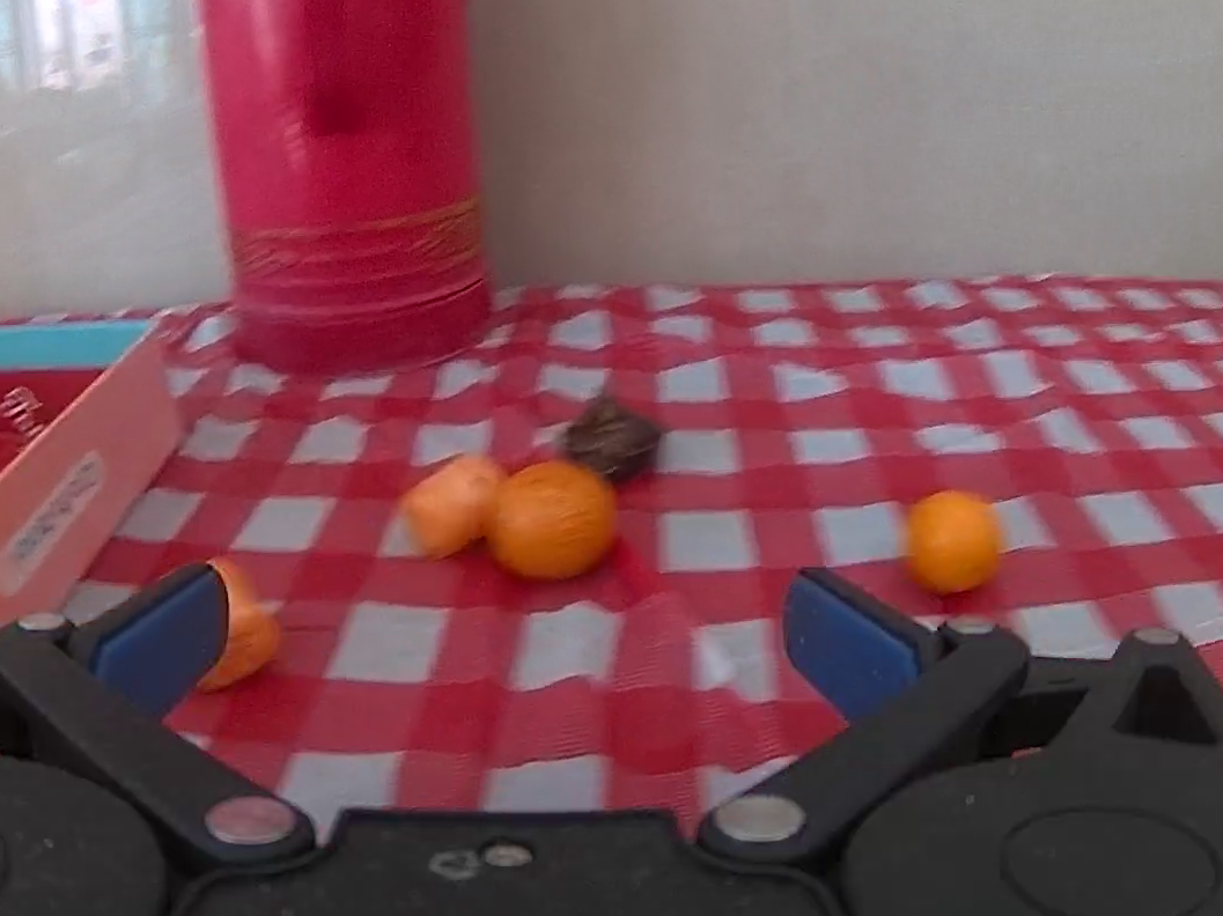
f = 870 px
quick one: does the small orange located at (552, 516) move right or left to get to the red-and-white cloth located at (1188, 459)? Right
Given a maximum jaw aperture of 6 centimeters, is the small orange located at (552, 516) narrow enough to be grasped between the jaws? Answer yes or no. Yes
